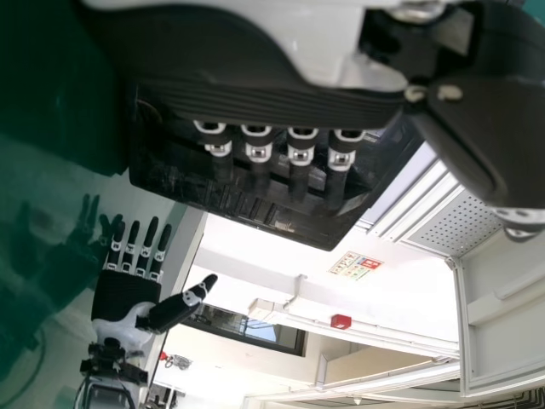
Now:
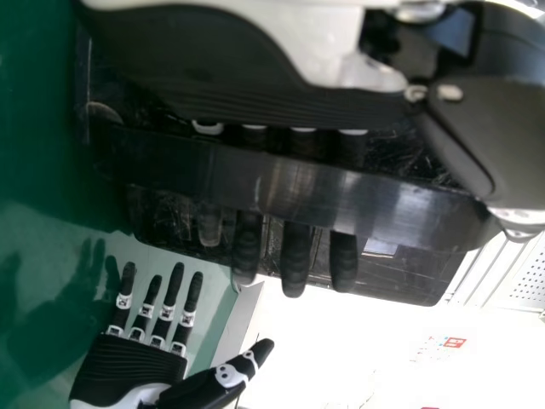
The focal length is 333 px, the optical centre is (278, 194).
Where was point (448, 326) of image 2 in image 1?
[366, 250]
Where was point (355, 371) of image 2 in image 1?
[284, 273]
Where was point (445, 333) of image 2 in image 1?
[363, 255]
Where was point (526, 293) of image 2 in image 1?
[436, 238]
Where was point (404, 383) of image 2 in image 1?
[324, 289]
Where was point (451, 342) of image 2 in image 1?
[368, 263]
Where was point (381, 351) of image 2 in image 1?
[307, 259]
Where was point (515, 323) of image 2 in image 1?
[424, 259]
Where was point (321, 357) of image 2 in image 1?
[257, 257]
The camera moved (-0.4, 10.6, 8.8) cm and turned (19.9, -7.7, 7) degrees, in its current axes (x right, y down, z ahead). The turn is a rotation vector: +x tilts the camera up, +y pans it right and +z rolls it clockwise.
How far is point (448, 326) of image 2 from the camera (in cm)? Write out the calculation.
In image 1: (366, 250)
Lens distortion: too large to triangulate
Depth by eye ~ 73.2 cm
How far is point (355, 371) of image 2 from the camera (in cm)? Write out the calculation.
In image 1: (284, 273)
Lens distortion: too large to triangulate
Depth by eye ~ 85.4 cm
